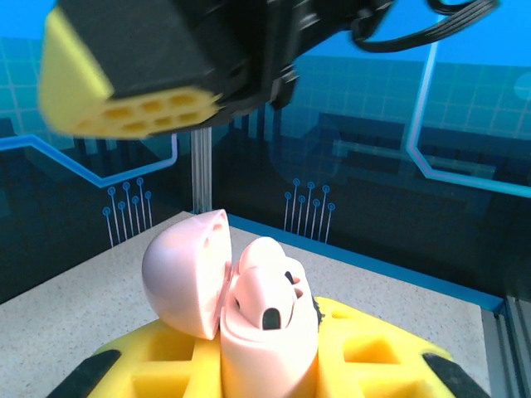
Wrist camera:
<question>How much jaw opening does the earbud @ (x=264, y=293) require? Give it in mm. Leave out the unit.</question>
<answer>13</answer>
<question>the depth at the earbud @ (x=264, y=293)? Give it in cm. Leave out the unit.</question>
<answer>6.3</answer>
